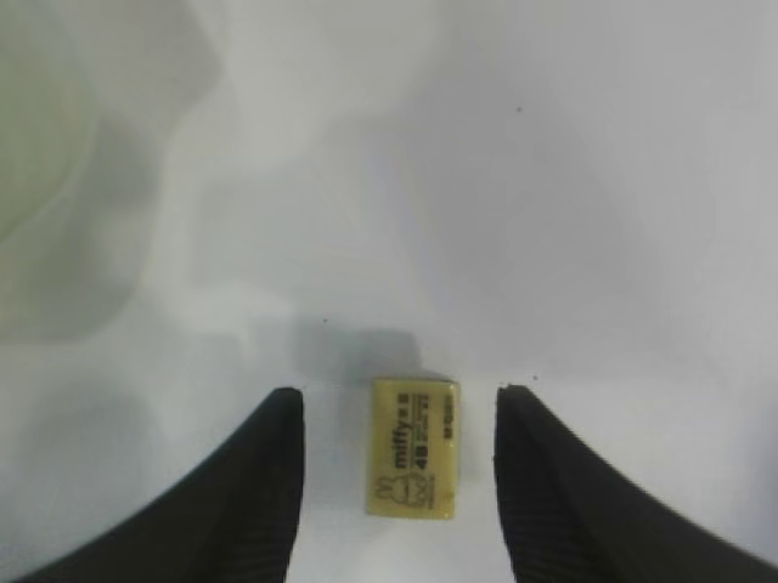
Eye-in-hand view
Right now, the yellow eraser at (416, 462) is 3 cm from the gripper tips.
